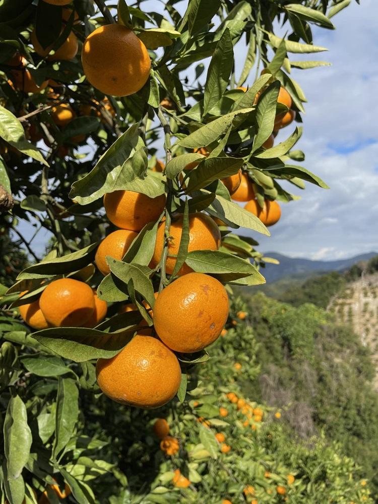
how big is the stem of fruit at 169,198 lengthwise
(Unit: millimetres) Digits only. 168
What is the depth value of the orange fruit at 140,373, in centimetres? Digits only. 42.9
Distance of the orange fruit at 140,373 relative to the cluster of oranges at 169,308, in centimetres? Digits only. 6.1
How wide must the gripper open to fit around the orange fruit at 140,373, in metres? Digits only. 0.070
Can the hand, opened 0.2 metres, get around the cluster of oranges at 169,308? yes
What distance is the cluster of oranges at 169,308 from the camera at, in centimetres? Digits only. 42.0
